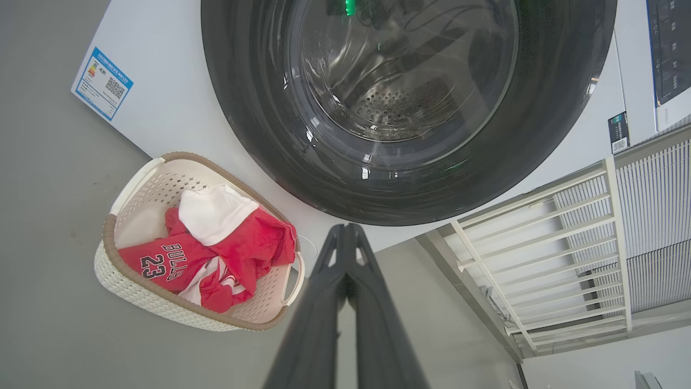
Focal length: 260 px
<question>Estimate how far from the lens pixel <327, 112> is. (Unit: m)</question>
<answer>0.427</answer>
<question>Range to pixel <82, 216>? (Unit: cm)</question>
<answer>37.5</answer>
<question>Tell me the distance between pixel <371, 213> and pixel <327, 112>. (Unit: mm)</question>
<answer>186</answer>
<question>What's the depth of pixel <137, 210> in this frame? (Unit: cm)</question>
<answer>41.2</answer>
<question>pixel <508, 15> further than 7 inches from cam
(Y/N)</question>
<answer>Y</answer>
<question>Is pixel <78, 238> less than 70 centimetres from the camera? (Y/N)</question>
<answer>Y</answer>
